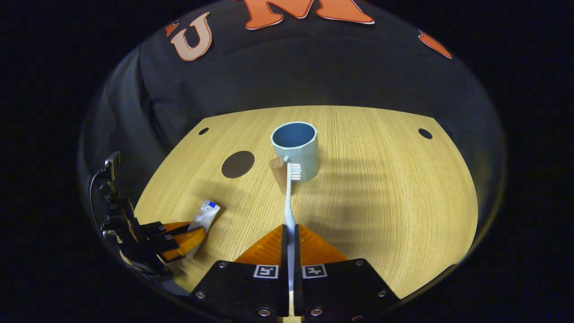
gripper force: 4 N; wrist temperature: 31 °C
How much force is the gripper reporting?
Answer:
4 N
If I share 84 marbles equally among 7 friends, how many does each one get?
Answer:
Each friend gets 12 marbles.
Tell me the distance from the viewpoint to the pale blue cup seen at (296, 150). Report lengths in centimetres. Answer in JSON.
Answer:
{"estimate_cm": 20.7}
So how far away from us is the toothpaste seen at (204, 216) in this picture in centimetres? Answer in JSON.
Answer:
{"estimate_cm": 22.8}
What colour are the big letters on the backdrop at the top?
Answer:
The large letters are orange-red with pale edges.
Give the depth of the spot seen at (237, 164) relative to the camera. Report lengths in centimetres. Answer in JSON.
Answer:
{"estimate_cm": 33.9}
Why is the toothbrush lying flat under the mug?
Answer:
It isn't; the gripper is holding it.
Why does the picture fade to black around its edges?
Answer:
It looks like a wide fisheye lens view, with a rounded image surrounded by black.
